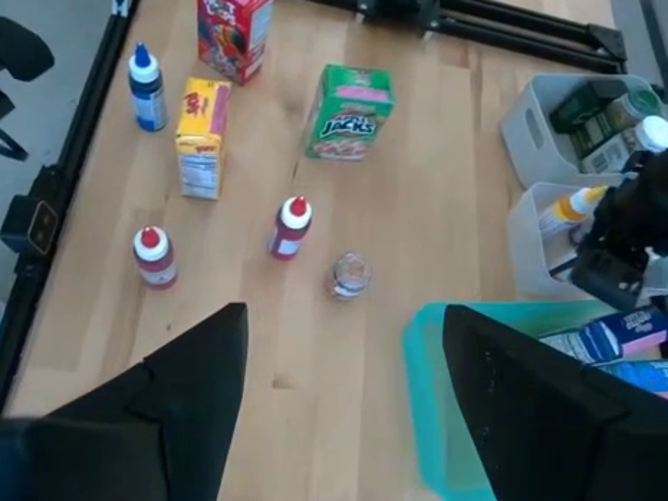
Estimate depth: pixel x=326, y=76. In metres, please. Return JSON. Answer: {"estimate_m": 0.475}
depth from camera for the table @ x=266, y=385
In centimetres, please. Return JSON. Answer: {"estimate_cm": 46.7}
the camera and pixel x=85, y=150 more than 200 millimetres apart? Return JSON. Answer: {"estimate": true}
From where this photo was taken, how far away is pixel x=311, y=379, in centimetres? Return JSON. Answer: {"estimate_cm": 48.1}
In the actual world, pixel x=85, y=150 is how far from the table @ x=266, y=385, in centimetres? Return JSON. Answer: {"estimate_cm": 33.1}
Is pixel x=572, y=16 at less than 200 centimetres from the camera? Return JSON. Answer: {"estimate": true}
